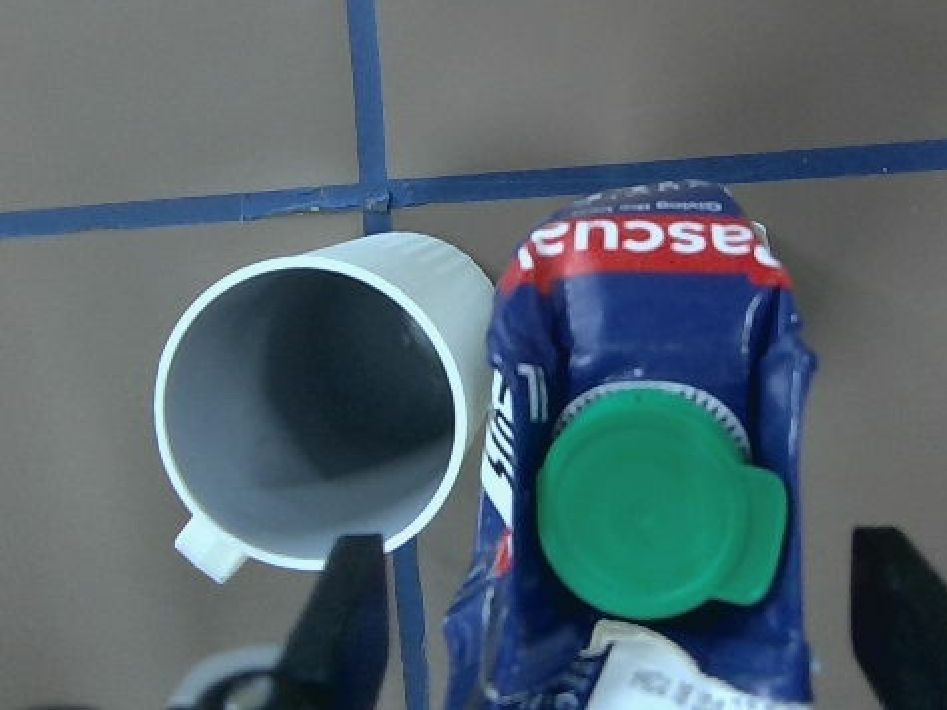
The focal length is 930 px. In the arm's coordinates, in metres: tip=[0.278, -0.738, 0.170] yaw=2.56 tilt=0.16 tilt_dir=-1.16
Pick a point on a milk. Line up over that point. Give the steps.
Milk: at (650, 449)
Spot straight below the gripper: (614, 565)
Error right in the image ≈ 0.008 m
Error up in the image ≈ 0.027 m
Image right, in the arm's axes = (cos(yaw), sin(yaw)) = (cos(2.56), sin(2.56)) = (-0.836, 0.549)
Image up, in the arm's axes = (-sin(yaw), cos(yaw)) = (-0.549, -0.836)
Move = error right × image right + error up × image up = 0.008 × (-0.836, 0.549) + 0.027 × (-0.549, -0.836) = (-0.022, -0.018) m
Target = tip + move = (0.278, -0.738) + (-0.022, -0.018) = (0.256, -0.756) m
Distance to move = √((-0.022)² + (-0.018)²) = 0.028 m
Lined up already (within 0.02 m)? 0.028 ≥ 0.02, so no
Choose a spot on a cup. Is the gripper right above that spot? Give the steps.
Cup: at (312, 423)
Spot straight below the gripper: (614, 565)
Error right in the image ≈ -0.110 m
Error up in the image ≈ -0.009 m (measured in the arm's xy plane; from this camera angle, the point appears above the landing spot)
Image right, in the arm's axes = (cos(yaw), sin(yaw)) = (cos(2.56), sin(2.56)) = (-0.836, 0.549)
Image up, in the arm's axes = (-sin(yaw), cos(yaw)) = (-0.549, -0.836)
Move = error right × image right + error up × image up = -0.110 × (-0.836, 0.549) + (-0.009) × (-0.549, -0.836) = (0.097, -0.053) m
Target = tip + move = (0.278, -0.738) + (0.097, -0.053) = (0.375, -0.791) m
Distance to move = √(0.097² + (-0.053)²) = 0.111 m
Lined up (within 0.02 m)? 0.111 ≥ 0.02, so no
